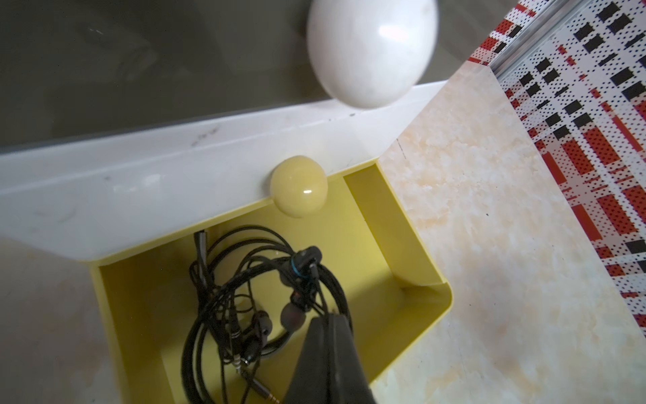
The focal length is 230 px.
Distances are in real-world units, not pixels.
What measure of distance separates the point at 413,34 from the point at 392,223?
173 millimetres

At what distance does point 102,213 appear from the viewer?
0.076 metres

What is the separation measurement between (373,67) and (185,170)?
0.222ft

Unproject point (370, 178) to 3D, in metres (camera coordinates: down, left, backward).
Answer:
(-0.018, -0.041, -0.211)

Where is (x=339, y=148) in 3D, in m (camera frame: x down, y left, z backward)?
(-0.026, -0.007, -0.123)

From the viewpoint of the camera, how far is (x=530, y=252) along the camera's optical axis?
0.325 meters

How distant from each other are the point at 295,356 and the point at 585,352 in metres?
0.377

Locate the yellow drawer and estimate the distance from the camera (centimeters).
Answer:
(416, 252), 19.1 centimeters

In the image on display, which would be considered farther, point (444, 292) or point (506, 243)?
point (506, 243)

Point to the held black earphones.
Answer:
(307, 276)

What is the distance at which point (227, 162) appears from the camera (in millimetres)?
85

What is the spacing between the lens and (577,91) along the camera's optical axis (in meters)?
0.448

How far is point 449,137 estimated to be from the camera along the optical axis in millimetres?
364

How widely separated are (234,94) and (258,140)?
0.022 m

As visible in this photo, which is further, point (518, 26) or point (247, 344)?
point (518, 26)

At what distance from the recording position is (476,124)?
0.409 m

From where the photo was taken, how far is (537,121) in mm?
510

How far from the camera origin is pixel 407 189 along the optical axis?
0.946 feet

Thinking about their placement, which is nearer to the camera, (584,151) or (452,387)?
(452,387)
